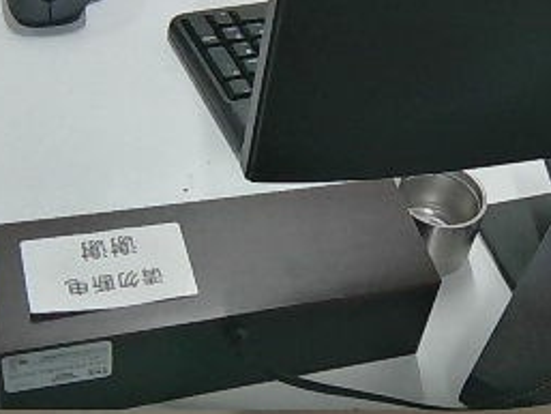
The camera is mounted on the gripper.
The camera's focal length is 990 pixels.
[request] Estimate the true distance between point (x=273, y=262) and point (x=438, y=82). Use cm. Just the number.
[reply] 14.2
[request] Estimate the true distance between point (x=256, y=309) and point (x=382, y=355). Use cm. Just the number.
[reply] 9.9
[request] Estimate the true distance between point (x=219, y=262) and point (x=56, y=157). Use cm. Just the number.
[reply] 18.3
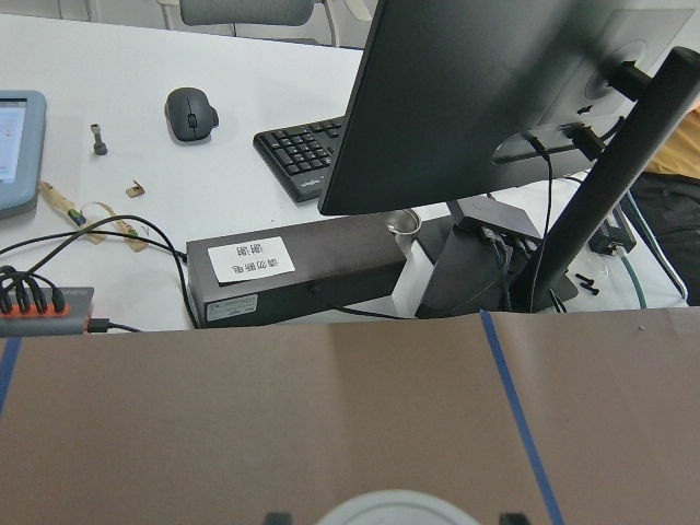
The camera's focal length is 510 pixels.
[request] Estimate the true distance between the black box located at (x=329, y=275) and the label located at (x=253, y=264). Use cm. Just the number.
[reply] 8.0
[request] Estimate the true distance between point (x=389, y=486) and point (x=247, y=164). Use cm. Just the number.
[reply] 49.2
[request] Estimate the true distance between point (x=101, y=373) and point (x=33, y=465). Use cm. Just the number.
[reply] 7.3
